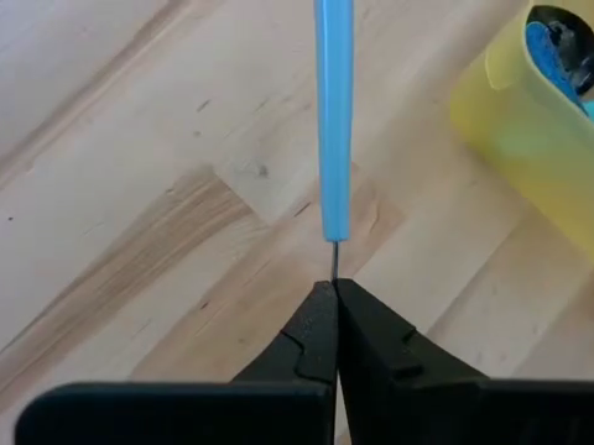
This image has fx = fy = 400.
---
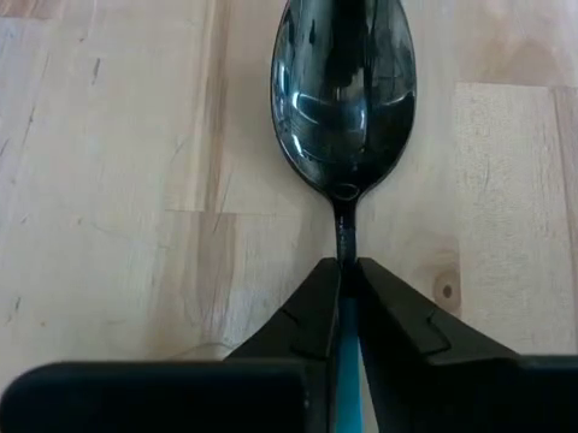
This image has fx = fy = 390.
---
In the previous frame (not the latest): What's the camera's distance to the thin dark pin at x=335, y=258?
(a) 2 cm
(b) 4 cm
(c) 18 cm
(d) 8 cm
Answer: c
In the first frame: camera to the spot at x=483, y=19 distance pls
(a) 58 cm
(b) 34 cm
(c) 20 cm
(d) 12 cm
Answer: c
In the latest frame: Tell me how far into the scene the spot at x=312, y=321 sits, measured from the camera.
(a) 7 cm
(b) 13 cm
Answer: a
